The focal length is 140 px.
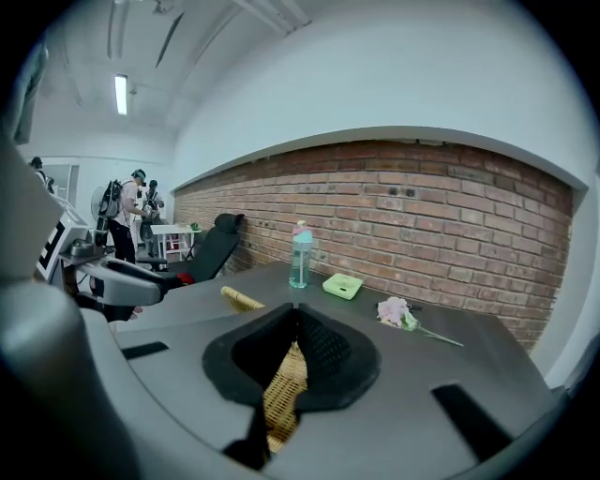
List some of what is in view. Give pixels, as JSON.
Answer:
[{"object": "tan woven lid", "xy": [277, 397]}, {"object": "white ceiling strip lamp", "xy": [123, 95]}]

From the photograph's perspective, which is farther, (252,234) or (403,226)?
(252,234)

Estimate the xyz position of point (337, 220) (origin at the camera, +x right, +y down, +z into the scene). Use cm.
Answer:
(19.3, -7.2, 67.5)

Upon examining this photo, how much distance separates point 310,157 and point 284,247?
0.560 metres

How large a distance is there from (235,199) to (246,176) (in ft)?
0.741

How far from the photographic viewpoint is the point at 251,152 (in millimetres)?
824

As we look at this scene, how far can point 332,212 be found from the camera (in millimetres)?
690

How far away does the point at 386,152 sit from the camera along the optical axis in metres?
0.520

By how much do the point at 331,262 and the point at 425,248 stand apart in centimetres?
42.9

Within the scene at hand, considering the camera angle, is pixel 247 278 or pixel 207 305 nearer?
pixel 207 305

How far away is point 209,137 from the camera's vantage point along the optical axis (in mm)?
1213

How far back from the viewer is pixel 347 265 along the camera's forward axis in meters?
0.658

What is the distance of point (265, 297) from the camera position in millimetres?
471

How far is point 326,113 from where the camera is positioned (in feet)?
1.723

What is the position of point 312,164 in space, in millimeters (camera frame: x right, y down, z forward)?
(79, -392, 734)

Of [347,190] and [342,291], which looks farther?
[347,190]

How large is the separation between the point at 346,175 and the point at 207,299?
2.516 ft

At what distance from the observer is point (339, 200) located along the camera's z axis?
2.179 ft
